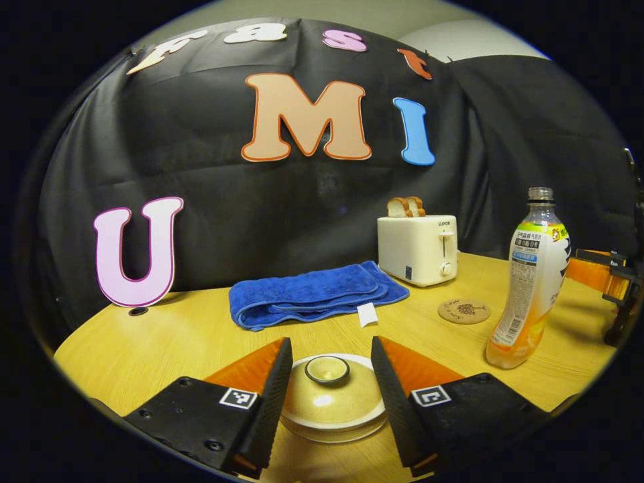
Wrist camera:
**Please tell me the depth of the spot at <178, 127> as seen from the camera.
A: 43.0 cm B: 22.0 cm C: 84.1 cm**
A: 43.0 cm

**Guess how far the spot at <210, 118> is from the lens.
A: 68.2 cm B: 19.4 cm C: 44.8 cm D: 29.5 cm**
C: 44.8 cm

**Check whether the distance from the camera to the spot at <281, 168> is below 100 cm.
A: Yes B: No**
A: Yes

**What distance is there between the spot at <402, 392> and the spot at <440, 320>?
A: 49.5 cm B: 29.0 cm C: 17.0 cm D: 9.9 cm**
B: 29.0 cm

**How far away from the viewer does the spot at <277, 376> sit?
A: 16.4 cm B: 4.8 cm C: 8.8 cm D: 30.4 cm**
C: 8.8 cm

